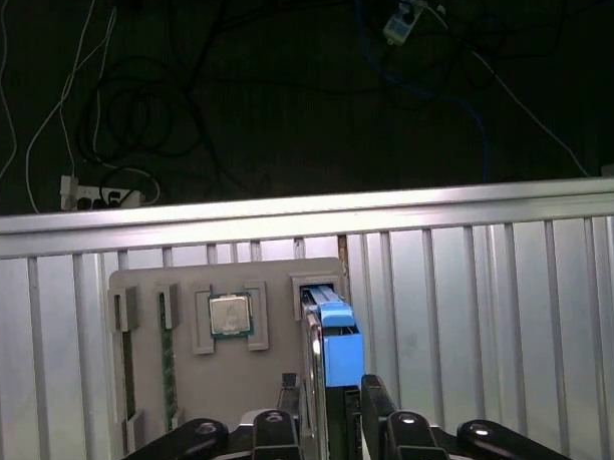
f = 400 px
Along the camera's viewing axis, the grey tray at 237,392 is 34.9 centimetres out.
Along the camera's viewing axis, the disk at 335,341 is 20.5 centimetres out.
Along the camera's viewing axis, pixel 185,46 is 119.0 centimetres out.
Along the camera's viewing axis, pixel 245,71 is 119.7 centimetres out.
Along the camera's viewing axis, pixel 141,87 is 118.5 centimetres out.
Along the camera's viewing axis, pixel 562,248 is 37.8 centimetres out.
